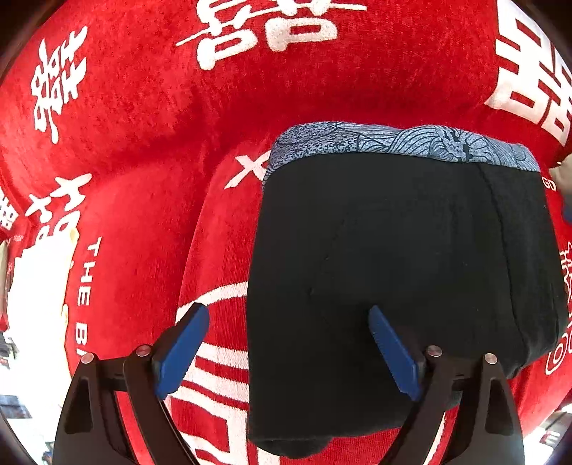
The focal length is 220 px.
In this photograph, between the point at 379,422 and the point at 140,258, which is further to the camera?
the point at 140,258

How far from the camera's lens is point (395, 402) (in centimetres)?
8.4

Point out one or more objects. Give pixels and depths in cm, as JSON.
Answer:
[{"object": "pants", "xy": [411, 272], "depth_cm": 11.2}]

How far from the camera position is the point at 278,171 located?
0.143 metres

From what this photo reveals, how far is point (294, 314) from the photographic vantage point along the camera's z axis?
0.111 metres

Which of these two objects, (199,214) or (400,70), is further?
(199,214)

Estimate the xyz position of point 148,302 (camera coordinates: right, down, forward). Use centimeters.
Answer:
(-15.9, 6.6, 21.0)

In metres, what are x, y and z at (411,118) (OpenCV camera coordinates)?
(0.153, -0.156, 0.212)

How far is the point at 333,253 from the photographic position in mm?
118

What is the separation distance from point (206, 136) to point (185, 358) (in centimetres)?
26.0

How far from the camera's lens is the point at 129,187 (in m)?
0.271

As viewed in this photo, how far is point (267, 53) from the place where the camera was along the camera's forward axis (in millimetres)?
154

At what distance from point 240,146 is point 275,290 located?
0.221m

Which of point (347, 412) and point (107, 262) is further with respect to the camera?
point (107, 262)

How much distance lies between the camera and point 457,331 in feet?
0.308

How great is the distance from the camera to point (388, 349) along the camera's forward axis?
0.269ft

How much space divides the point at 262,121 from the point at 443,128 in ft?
0.641

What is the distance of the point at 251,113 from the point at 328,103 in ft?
0.290
